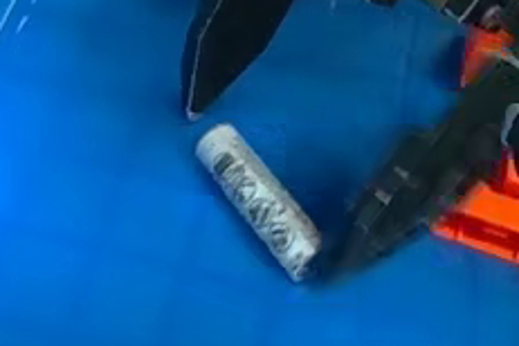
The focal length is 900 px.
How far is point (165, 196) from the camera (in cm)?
24.1
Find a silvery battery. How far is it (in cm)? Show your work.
Pixel: (259, 205)
Edge pixels: (207, 133), (310, 261)
Size in the image = √((310 − 207)² + (261 − 133)²) = 164 px
Physical size ≈ 4.3 cm
Distance = focal length × physical size / size in the image = 900 × 4.3 / 164 = 23.6 cm
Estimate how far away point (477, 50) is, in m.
0.244
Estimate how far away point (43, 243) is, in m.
0.234
